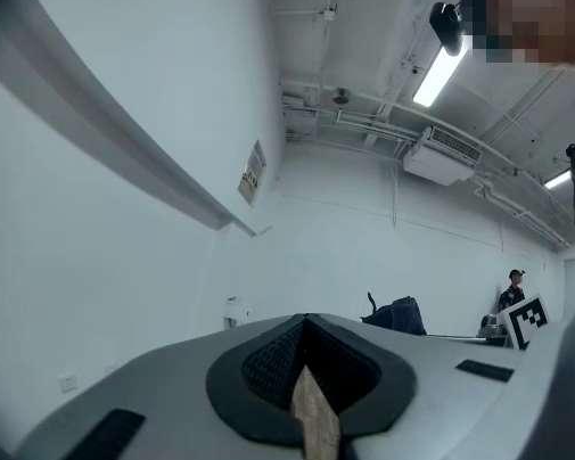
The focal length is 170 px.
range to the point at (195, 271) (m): 1.32
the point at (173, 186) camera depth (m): 0.93
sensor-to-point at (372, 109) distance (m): 1.78
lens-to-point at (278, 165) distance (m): 2.43
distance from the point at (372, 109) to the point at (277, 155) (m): 1.42
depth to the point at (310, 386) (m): 1.39
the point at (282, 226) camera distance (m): 2.29
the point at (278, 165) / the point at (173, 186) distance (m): 1.74
